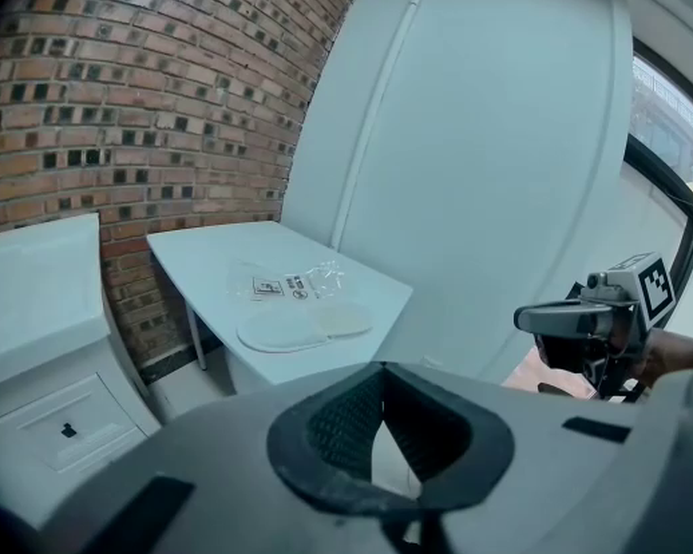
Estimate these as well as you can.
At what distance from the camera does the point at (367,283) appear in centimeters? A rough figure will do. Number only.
72
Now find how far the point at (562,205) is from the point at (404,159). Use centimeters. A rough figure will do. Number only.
64
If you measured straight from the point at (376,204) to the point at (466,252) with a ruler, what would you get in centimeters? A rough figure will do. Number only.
42
